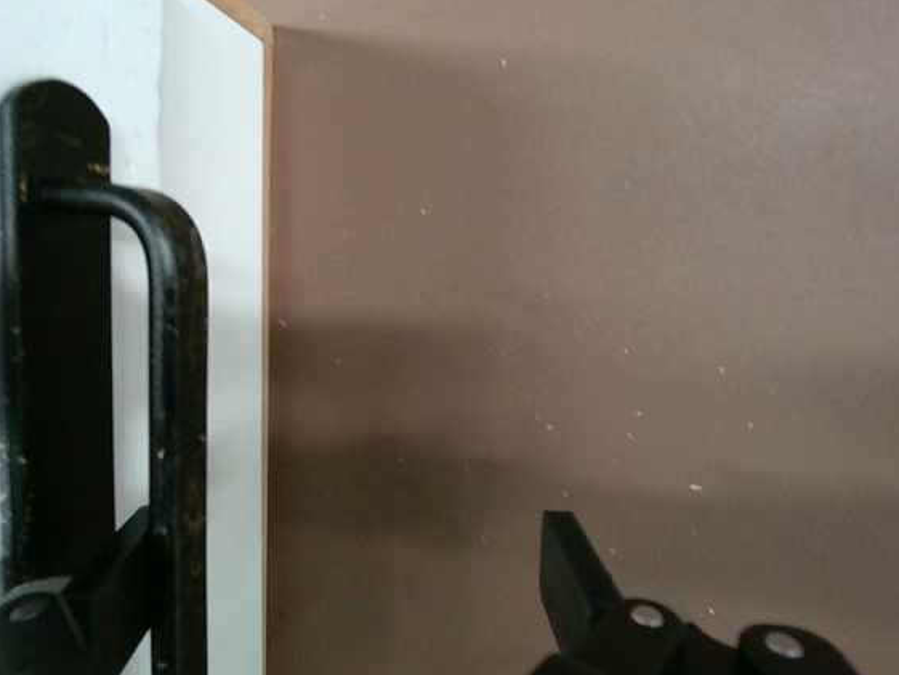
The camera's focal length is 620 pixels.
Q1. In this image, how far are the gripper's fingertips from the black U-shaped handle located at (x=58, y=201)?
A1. roughly 11.1 cm

